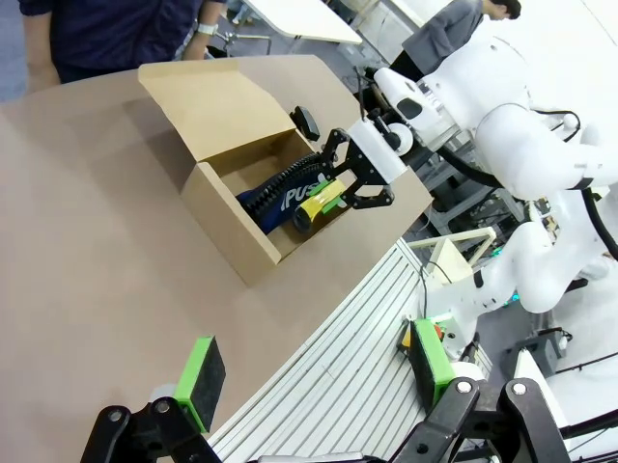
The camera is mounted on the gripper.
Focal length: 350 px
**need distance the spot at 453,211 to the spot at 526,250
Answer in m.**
1.81 meters

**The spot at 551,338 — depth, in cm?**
243 centimeters

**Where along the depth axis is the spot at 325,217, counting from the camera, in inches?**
26 inches

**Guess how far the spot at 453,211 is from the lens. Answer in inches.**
96 inches

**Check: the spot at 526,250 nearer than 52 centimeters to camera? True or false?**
false

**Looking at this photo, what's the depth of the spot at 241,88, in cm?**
61 centimeters

